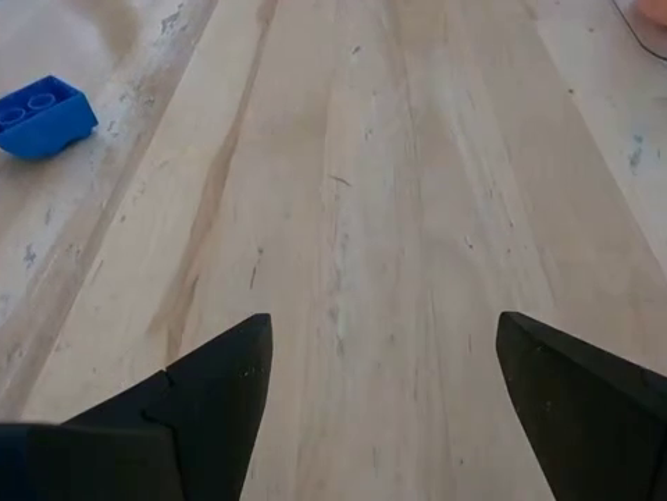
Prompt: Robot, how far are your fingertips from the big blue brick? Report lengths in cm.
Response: The big blue brick sits 21.2cm from the gripper's fingertips.

